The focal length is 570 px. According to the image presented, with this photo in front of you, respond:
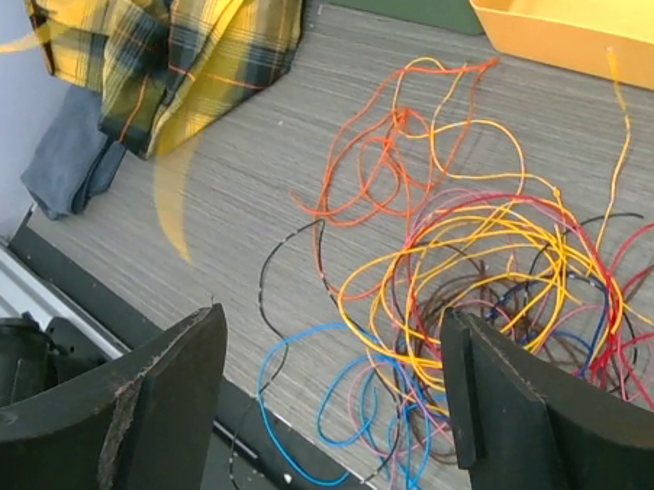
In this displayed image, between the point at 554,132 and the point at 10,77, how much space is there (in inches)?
23.30

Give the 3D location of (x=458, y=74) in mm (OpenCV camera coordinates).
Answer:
(104, -134, 447)

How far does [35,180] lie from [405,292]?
1.516 feet

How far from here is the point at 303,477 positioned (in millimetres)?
422

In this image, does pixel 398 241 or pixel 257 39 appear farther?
pixel 257 39

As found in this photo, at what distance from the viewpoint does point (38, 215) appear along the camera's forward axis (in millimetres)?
653

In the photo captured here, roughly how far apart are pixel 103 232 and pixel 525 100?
42.6cm

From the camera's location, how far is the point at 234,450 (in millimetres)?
447

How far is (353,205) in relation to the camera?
459 millimetres

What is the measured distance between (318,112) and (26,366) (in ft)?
1.013

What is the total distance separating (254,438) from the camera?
0.455 meters

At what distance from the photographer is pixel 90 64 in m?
0.565

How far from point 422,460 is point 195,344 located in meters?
0.294

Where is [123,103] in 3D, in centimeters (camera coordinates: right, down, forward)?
(-18.8, -13.1, 53.4)

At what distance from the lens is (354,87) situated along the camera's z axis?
49.4 cm

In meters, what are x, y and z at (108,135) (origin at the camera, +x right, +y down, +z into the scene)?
(-0.210, -0.105, 0.555)

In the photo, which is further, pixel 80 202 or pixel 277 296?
pixel 80 202

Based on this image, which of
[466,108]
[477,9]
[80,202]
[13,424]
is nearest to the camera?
[13,424]

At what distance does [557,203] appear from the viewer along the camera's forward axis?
38.0cm

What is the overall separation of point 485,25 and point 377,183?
140 millimetres

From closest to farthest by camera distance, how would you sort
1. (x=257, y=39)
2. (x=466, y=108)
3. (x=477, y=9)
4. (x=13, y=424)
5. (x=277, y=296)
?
1. (x=13, y=424)
2. (x=477, y=9)
3. (x=466, y=108)
4. (x=277, y=296)
5. (x=257, y=39)

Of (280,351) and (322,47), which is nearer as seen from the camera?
(280,351)

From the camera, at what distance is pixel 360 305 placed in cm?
43.0
